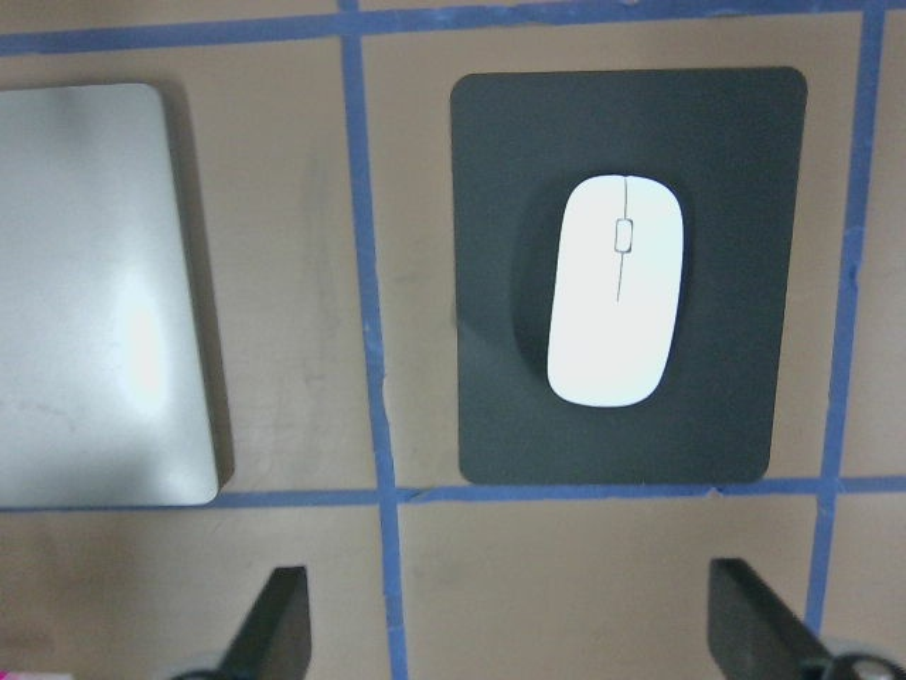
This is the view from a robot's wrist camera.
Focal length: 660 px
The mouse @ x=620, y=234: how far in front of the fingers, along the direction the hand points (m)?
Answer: Roughly 0.153 m ahead of the tips.
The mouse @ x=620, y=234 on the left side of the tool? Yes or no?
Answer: no
